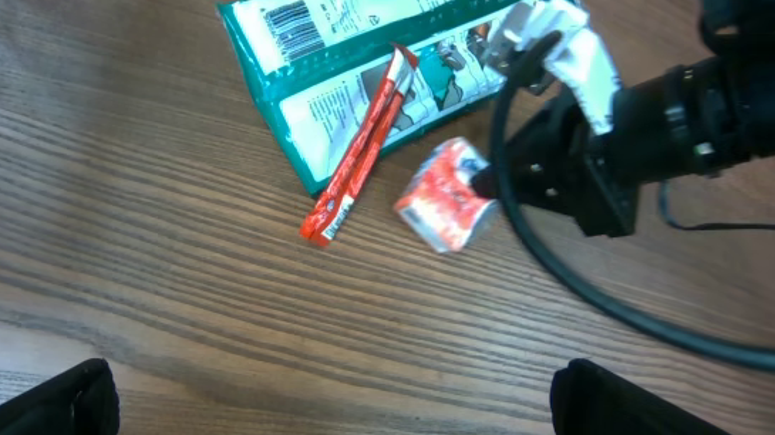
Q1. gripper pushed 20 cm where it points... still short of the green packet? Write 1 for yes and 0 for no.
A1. 1

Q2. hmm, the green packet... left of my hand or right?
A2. left

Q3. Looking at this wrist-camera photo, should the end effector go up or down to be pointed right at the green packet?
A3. up

